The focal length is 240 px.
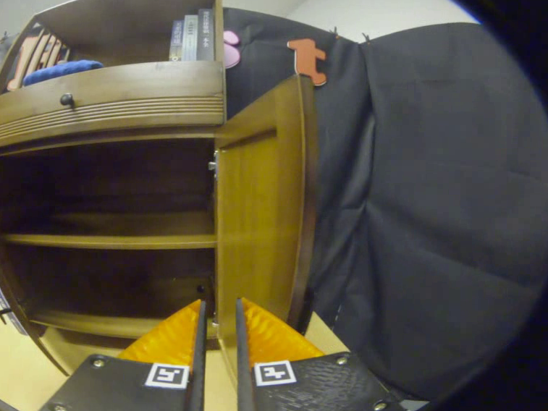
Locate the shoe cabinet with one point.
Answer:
(101, 179)

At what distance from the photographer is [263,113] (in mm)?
175

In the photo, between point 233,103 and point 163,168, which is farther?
point 233,103

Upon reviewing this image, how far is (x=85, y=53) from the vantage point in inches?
18.22

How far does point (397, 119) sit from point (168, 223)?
0.966m

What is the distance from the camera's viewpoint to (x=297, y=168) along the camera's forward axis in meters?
0.135

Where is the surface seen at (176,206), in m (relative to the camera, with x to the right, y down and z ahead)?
(-0.280, 0.004, 0.631)

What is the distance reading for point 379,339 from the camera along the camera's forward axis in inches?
33.79

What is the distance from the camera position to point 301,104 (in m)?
0.124

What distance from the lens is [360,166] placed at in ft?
3.200

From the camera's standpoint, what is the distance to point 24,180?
33.1 centimetres

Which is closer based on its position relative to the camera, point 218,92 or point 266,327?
point 266,327

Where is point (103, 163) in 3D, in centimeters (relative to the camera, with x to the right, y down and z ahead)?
(-48.8, -14.5, 52.9)

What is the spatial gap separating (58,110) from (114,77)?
0.408 ft

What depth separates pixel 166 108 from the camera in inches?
12.38

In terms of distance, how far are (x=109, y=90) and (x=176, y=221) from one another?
14.72 inches

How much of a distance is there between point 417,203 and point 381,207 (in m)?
0.190
